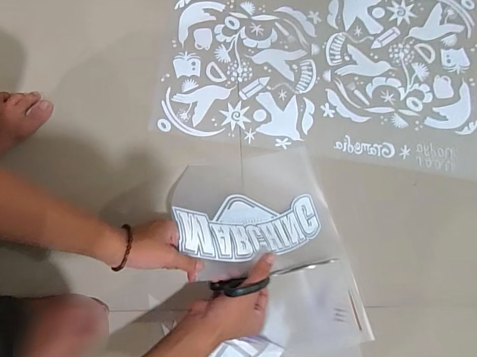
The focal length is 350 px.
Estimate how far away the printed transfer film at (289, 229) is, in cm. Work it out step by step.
Opposite edges: (241, 159), (311, 349)
True size ≈ 31.4 cm
Apparent size = √((311 - 241)² + (349 - 159)²) = 202 px
Distance from the camera = focal length × true size / apparent size = 350 × 31.4 / 202 = 54.4 cm
